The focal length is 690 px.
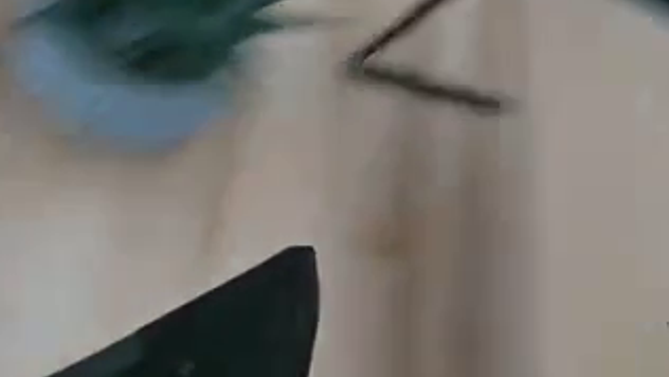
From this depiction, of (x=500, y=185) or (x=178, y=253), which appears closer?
(x=178, y=253)

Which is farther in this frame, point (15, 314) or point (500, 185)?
point (500, 185)

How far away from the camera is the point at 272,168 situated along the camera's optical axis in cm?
37.9

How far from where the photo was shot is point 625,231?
1.641ft

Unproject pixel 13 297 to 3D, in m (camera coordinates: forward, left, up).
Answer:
(0.311, 0.129, -0.044)

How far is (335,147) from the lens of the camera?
0.400m

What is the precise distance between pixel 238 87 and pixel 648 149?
1.146ft

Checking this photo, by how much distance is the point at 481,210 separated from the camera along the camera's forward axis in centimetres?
43.9

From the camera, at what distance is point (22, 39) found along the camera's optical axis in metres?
0.337

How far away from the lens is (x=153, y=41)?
11.08 inches

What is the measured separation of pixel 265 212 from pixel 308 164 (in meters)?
0.038

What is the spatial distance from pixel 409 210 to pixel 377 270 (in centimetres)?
4.3

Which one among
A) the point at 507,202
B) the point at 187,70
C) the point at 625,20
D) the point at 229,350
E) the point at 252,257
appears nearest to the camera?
the point at 229,350

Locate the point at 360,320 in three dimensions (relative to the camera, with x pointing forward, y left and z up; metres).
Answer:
(0.380, -0.016, -0.072)

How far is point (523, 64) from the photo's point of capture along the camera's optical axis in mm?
492

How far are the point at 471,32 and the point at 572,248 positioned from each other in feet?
0.558

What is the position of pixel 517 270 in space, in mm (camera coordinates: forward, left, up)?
(440, -120, -54)

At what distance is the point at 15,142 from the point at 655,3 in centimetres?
53.6

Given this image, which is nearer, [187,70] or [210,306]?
[210,306]

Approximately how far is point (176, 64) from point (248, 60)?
0.099 meters

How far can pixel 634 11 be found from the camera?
0.578 metres

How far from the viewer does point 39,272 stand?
0.318 metres

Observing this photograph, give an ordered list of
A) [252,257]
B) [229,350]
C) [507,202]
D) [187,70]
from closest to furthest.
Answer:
[229,350]
[187,70]
[252,257]
[507,202]
